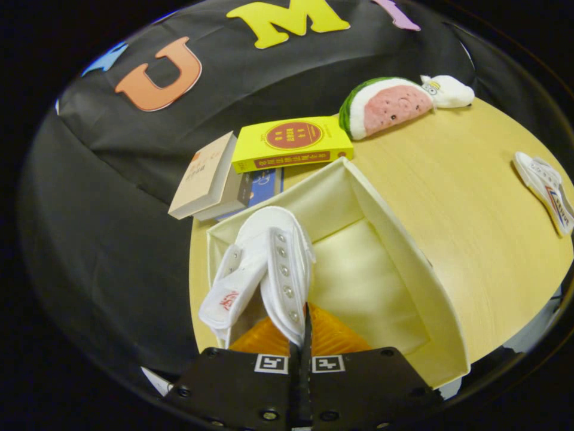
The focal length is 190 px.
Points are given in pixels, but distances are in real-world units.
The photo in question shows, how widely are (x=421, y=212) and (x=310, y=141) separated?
0.28 m

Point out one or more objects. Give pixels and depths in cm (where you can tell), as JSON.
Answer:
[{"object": "small white plush toy", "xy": [449, 91]}, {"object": "open storage box", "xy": [396, 251]}, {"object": "plush watermelon slice", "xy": [387, 107], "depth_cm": 32.9}, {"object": "white canvas shoe", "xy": [268, 263], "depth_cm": 12.6}, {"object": "yellow book", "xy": [292, 143], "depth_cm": 39.4}, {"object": "pale wood-grain table", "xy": [456, 179], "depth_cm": 25.3}]

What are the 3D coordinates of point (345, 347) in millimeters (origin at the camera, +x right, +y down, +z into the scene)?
(28, 79, 74)

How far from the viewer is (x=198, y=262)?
47.6 cm

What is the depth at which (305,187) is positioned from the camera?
0.666ft

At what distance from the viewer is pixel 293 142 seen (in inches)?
15.61

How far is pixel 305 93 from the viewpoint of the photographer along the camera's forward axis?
20.88 inches

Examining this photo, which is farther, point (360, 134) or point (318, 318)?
point (360, 134)

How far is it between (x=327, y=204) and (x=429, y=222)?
0.18m

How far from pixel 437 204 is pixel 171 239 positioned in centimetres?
94.3

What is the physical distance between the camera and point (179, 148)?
60.2 centimetres

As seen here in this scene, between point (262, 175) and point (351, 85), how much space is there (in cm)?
51.4

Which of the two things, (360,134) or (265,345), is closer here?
(265,345)

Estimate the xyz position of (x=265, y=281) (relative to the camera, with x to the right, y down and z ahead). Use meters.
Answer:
(-0.015, 0.051, 0.122)

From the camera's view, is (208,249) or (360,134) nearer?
(208,249)

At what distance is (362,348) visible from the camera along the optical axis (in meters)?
0.07

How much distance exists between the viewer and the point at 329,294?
0.862ft

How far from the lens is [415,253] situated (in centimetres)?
11.8
